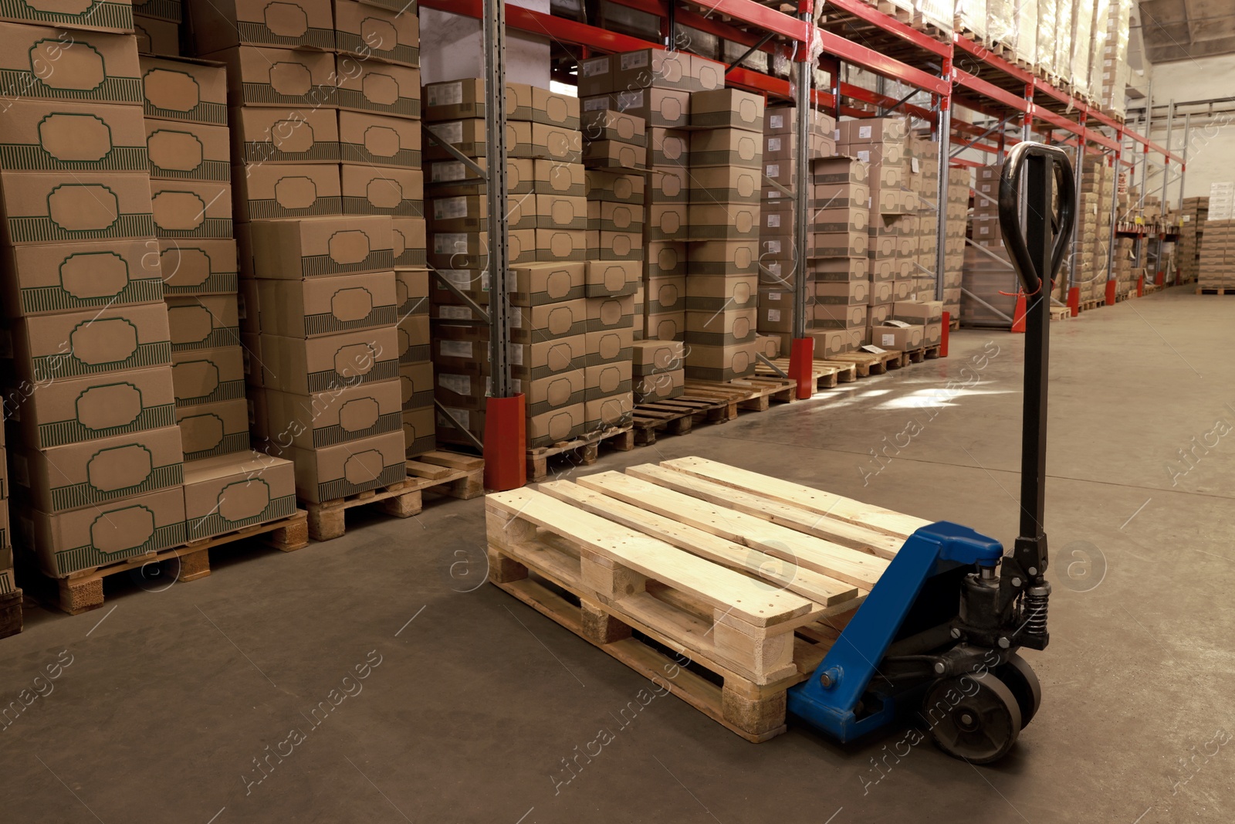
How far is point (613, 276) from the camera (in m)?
5.812
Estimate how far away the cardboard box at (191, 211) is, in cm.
418.4
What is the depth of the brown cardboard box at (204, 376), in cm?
433.2
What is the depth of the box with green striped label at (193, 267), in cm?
423.4
